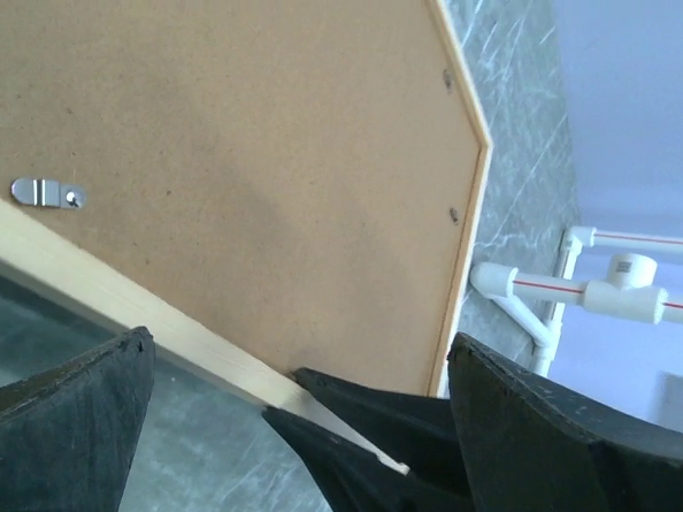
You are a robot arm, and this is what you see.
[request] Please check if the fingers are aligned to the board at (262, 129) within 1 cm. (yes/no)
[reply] no
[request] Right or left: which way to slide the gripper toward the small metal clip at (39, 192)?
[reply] left
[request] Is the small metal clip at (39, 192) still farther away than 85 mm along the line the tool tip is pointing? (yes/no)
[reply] no
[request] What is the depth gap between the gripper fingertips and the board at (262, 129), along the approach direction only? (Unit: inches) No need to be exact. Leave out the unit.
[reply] 5
